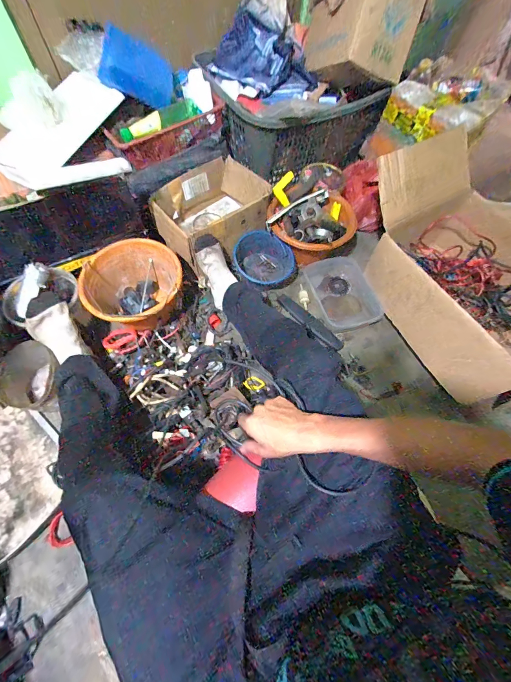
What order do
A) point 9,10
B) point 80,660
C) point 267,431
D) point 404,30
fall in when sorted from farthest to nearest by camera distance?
point 404,30 > point 9,10 > point 80,660 > point 267,431

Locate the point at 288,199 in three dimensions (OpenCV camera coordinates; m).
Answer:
(0.098, -0.423, 0.921)

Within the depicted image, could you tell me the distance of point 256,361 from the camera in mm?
855

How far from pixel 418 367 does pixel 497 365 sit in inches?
7.67

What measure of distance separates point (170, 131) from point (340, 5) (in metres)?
0.563

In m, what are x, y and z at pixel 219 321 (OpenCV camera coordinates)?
(-0.108, -0.056, 0.913)

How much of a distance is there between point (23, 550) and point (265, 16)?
1550 mm

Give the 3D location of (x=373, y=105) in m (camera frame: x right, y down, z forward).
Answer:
(0.373, -0.744, 0.972)

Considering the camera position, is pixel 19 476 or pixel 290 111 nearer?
pixel 19 476

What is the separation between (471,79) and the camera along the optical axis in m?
0.947

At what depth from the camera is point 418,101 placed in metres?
0.904

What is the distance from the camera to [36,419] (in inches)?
30.66

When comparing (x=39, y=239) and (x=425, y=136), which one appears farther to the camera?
(x=425, y=136)

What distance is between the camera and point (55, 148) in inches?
29.47

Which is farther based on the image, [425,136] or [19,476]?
[425,136]

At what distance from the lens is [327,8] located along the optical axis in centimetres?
86.0

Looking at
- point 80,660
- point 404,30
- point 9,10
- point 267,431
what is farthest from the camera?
point 404,30

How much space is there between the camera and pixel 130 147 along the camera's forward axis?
810 millimetres

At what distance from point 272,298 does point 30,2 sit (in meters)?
0.913

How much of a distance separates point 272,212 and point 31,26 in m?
0.728

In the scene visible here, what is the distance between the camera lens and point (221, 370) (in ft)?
2.667

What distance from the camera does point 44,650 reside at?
2.029 ft

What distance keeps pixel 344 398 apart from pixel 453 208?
772mm
